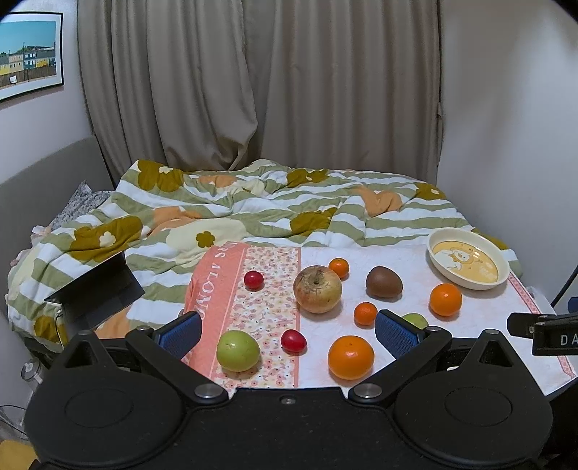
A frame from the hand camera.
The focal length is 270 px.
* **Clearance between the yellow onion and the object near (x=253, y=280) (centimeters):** 7 centimeters
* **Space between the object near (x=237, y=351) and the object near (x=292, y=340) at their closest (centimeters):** 4 centimeters
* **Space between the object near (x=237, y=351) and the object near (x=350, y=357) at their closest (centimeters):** 8 centimeters
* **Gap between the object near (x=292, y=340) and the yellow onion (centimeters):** 4 centimeters
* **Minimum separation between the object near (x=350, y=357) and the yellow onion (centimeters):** 7 centimeters
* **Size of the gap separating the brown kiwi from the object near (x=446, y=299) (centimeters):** 5 centimeters
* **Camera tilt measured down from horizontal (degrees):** 33°
